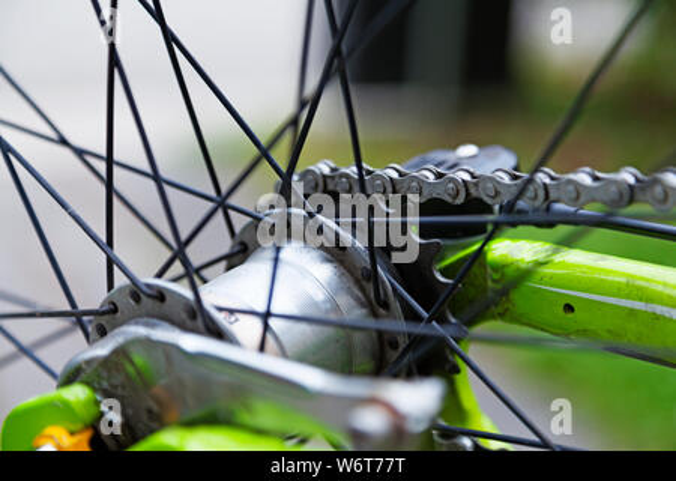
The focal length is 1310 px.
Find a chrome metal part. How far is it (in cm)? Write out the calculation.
Location: (247, 391)
Edges: (69, 364), (436, 415)
Span in the image = sqrt((436 - 69)^2 + (415 - 364)^2) = 371 px
Physical span: about 10.5 cm
Depth = focal length * physical span / span in the image = 1310 * 10.5 / 371 = 37.1 cm
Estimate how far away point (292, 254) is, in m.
0.471
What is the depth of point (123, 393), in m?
0.425
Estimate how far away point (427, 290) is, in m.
0.483
